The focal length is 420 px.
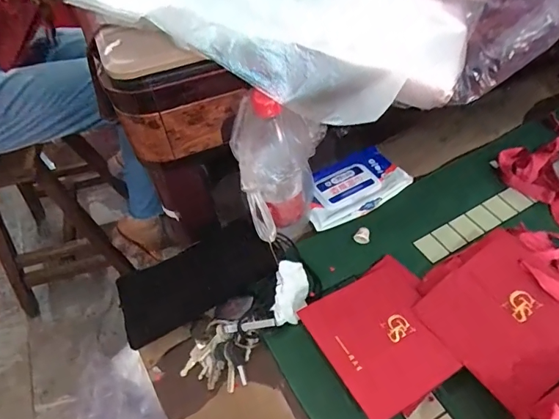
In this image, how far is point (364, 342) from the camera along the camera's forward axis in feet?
1.495

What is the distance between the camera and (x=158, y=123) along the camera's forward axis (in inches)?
17.49

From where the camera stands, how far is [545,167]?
588mm

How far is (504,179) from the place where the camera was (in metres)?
0.605

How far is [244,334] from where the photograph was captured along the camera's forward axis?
49.1 centimetres

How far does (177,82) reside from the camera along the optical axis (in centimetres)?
42.2

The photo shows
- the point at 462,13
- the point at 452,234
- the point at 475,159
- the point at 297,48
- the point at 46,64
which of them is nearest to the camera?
the point at 297,48

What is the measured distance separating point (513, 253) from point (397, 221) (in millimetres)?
148

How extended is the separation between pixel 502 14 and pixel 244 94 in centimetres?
31.5

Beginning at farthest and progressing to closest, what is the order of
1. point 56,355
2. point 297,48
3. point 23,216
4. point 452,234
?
point 23,216
point 56,355
point 452,234
point 297,48

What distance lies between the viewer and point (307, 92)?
0.390 metres

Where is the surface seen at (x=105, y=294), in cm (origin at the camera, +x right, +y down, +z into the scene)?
(-45.3, 22.0, 110.4)

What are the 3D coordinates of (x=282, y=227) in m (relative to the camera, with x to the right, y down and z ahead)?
(0.003, 0.023, 0.551)

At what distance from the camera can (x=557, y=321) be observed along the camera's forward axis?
431 millimetres

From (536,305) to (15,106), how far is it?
2.808 feet

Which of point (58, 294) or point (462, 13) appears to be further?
point (58, 294)

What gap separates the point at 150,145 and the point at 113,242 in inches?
24.76

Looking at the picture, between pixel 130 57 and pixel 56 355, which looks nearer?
pixel 130 57

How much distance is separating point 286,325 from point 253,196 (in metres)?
0.155

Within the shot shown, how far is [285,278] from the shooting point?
19.89 inches

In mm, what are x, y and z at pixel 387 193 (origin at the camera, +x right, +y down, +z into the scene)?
(154, -24, 606)

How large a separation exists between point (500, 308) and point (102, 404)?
725 millimetres
